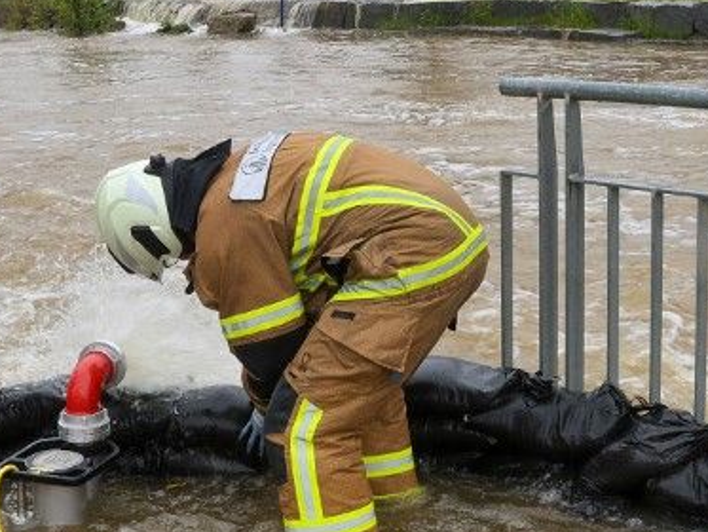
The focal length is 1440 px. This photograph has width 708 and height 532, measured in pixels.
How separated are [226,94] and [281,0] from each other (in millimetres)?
9748

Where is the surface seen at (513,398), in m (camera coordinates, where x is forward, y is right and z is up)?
(4.34, 0.48, -0.39)

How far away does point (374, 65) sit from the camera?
19.8 metres

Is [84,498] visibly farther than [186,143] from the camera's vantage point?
No

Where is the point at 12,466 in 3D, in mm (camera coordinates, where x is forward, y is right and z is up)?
(4136, -942, -550)

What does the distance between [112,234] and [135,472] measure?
1064 mm

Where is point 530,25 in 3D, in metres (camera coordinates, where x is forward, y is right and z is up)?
(23.43, 2.91, 3.95)

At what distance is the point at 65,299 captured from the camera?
757 cm

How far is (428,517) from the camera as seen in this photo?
13.8 feet

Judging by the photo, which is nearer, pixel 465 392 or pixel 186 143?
pixel 465 392

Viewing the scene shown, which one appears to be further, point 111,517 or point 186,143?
point 186,143

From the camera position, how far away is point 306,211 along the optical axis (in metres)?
3.82

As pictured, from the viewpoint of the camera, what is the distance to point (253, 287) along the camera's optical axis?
378 cm

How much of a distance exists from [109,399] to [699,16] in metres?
18.1

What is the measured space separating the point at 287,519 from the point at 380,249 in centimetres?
75

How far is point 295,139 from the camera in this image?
158 inches

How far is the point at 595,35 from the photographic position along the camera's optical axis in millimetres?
21952

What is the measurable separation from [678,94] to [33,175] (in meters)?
8.10

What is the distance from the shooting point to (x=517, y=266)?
315 inches

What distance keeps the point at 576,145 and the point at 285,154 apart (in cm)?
88

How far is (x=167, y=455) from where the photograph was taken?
465 cm
